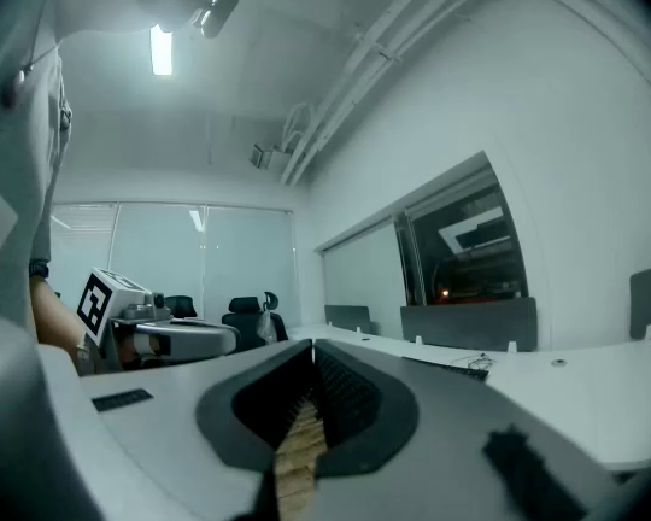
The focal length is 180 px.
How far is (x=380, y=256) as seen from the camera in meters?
1.679

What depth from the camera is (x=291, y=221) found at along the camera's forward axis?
2.564 m

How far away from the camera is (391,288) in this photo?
1558 millimetres

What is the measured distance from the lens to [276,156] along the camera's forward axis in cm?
233.5

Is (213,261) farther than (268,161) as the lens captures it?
No

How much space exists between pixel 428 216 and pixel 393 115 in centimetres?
93.4

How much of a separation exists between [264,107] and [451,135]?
2501mm

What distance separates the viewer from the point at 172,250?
1775 mm

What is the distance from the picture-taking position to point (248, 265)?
216.6cm

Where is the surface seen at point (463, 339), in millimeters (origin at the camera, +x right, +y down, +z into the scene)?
(750, 436, 830)

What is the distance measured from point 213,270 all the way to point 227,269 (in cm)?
16.0

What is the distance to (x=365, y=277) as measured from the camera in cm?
184.4

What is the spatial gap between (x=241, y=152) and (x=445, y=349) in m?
3.355

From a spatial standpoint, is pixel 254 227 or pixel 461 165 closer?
pixel 461 165

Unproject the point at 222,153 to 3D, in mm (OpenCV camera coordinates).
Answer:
(-1571, -1627, 2279)

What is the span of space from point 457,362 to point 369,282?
1130 mm

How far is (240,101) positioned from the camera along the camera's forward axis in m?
1.882

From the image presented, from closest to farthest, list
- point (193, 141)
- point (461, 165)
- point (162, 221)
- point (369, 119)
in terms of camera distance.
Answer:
point (461, 165) < point (369, 119) < point (162, 221) < point (193, 141)

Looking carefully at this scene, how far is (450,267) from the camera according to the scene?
129.9 centimetres

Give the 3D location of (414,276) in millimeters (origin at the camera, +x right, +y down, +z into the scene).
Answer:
(716, 136, 1405)

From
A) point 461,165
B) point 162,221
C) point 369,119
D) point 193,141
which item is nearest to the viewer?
point 461,165

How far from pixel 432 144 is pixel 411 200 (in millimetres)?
446

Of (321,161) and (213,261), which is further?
(321,161)
